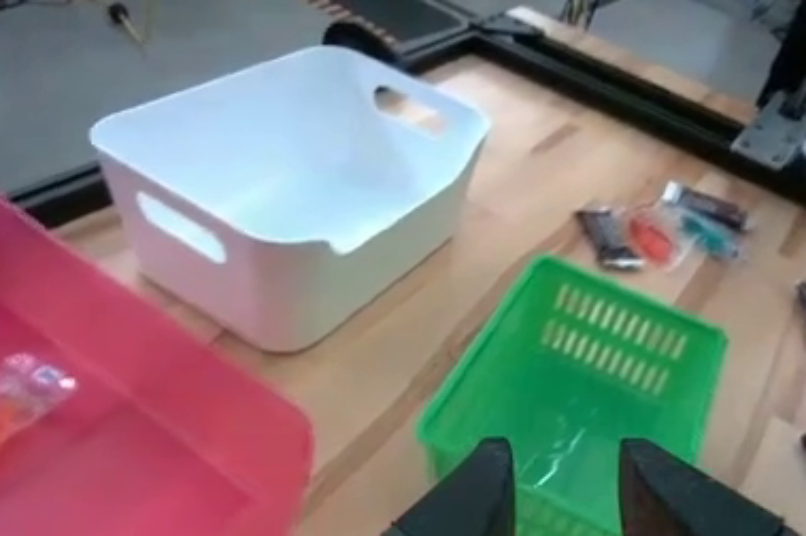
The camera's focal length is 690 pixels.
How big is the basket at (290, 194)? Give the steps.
True span ≈ 21.2 cm
Edges: (137, 256), (486, 134)
Apparent span = √((486 - 137)² + (256 - 134)²) = 370 px
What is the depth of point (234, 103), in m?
0.41
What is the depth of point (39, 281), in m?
0.32
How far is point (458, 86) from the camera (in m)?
0.64
